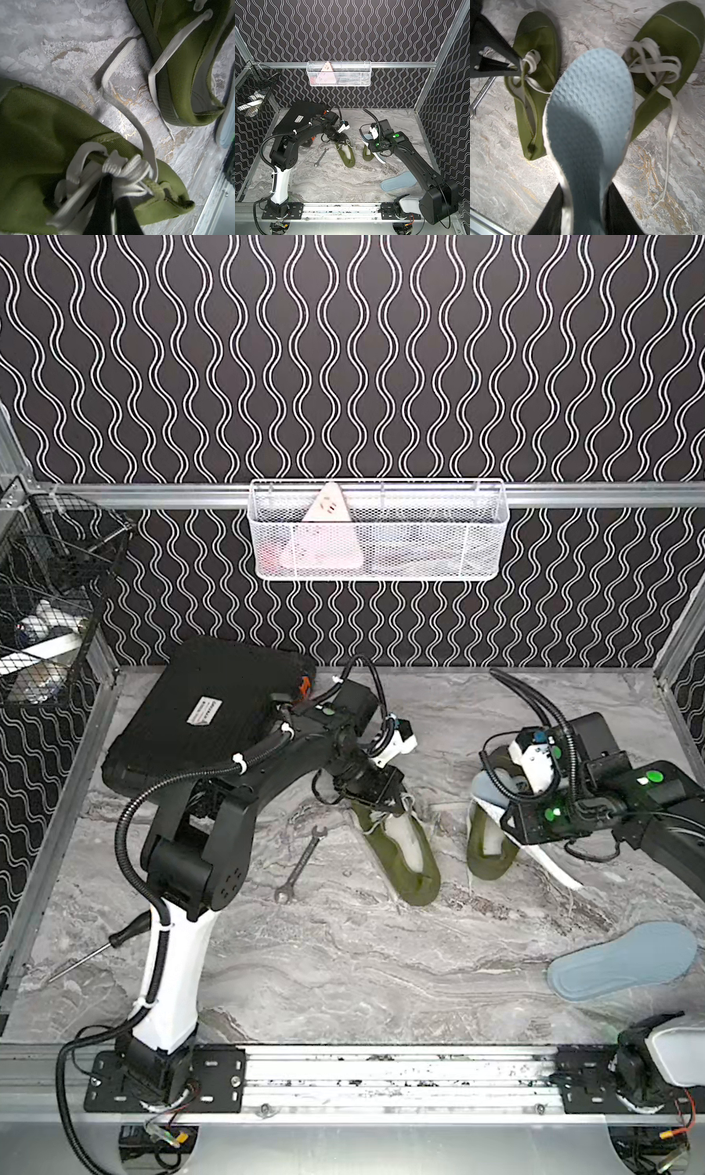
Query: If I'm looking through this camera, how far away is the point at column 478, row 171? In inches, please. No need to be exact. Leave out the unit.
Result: 12
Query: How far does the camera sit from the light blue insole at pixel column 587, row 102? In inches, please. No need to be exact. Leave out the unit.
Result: 4
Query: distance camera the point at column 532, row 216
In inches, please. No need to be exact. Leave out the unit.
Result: 11
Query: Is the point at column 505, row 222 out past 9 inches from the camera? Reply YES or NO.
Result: YES
